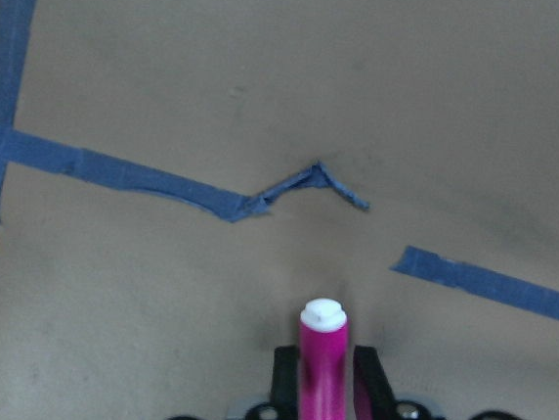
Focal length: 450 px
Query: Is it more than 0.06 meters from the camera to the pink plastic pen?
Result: Yes
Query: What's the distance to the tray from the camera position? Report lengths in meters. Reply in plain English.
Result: No tray in view, so I can't say.
